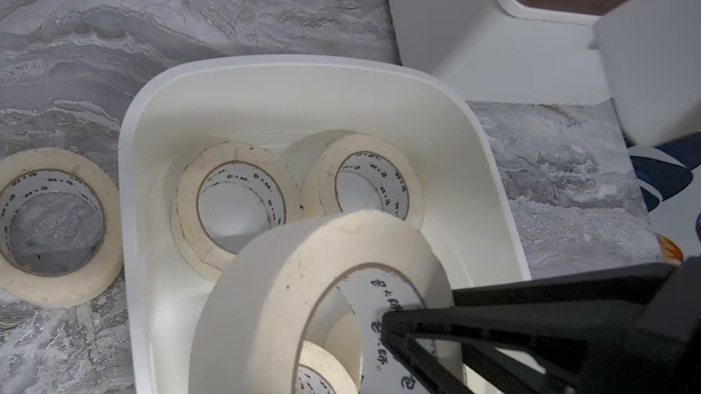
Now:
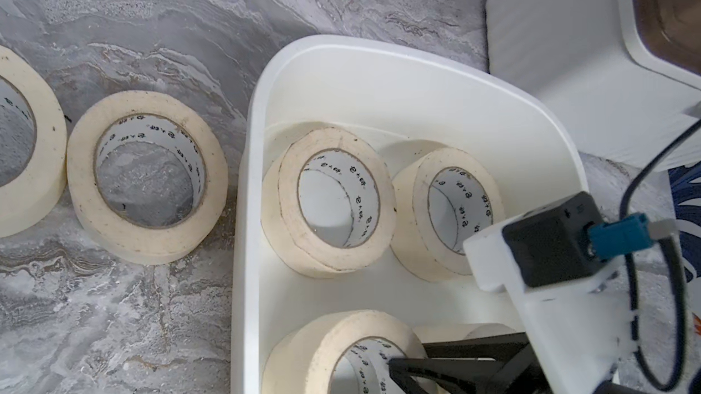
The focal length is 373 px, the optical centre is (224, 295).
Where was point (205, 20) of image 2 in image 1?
[95, 64]
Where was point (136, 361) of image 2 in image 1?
out of view
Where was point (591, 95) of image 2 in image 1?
[488, 52]
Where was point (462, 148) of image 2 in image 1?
[367, 131]
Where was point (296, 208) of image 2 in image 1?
[198, 227]
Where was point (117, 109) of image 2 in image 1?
[8, 172]
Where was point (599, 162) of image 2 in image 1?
[532, 108]
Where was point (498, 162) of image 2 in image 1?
[404, 137]
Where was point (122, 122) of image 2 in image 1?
[16, 183]
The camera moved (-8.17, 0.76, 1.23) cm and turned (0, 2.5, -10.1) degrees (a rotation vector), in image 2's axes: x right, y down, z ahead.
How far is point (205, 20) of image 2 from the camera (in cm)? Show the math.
Same point in image 1: (95, 64)
Lens distortion: small, but non-square pixels can throw off triangulation
Depth ≈ 33.3 cm
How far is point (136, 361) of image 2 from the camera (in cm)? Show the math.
Same point in image 1: out of view, so can't triangulate
Depth ≈ 27.8 cm
